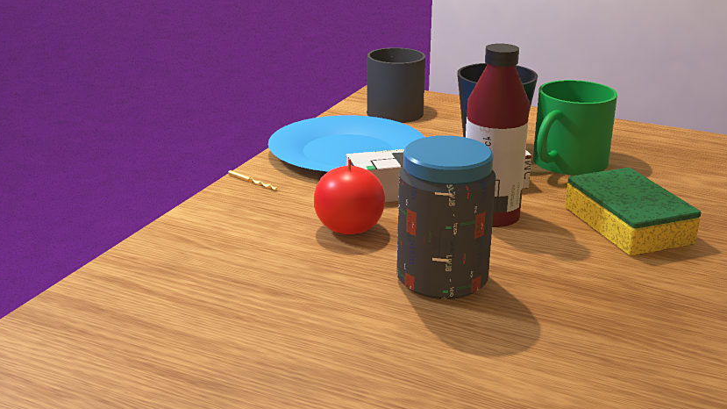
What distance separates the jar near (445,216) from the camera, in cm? 70.4
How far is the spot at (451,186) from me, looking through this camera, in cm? 69.8
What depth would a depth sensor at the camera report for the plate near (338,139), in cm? 105.8
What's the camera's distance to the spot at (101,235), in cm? 245.3
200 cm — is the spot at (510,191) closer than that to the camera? yes
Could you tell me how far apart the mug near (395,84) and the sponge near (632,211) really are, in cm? 38.0
